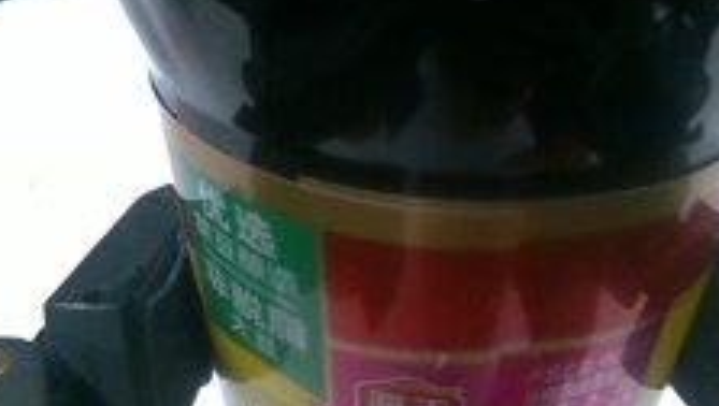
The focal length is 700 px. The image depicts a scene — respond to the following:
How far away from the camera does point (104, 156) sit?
0.952 ft

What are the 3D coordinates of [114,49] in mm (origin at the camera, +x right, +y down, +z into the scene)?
(-128, -80, 369)

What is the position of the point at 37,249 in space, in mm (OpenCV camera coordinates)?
(-112, 16, 245)

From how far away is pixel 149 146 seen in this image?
0.970 feet

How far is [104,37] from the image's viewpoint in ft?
1.259

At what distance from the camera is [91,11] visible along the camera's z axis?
0.411 meters

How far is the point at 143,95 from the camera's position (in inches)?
13.03

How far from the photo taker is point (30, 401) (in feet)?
0.203

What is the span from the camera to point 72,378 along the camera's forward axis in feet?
0.230

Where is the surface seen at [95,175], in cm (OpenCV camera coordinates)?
(-10.4, -1.1, 27.9)

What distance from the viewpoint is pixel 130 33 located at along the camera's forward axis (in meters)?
0.386

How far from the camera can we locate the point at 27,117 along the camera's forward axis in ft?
1.036
